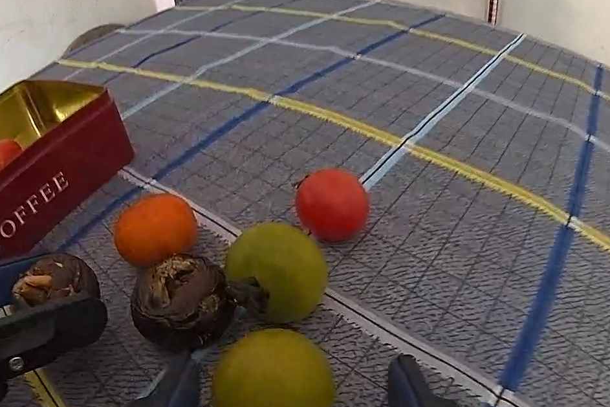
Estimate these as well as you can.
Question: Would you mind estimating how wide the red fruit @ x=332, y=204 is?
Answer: 1.2 inches.

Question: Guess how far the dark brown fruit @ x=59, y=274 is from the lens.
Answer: 5.0 inches.

